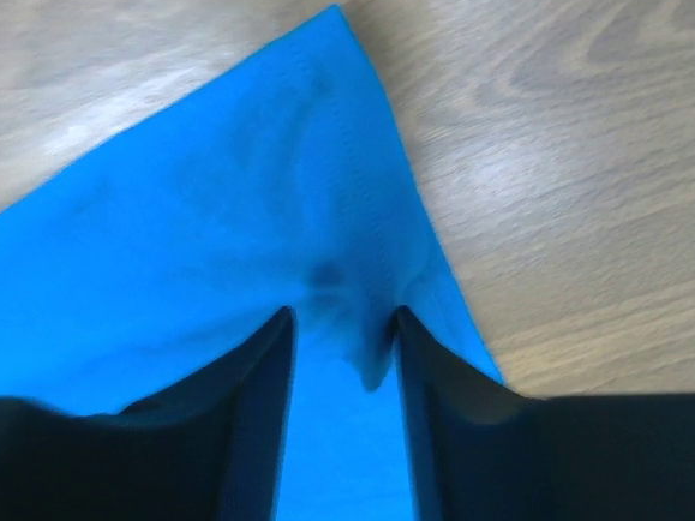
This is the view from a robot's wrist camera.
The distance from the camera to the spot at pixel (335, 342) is 17.6 cm.
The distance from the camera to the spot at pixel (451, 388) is 8.3 cm.
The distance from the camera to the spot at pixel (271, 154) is 14.2 cm.
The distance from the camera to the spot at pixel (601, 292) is 16.6 cm.
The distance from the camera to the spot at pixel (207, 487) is 6.6 cm.
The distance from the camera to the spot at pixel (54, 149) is 14.9 cm.
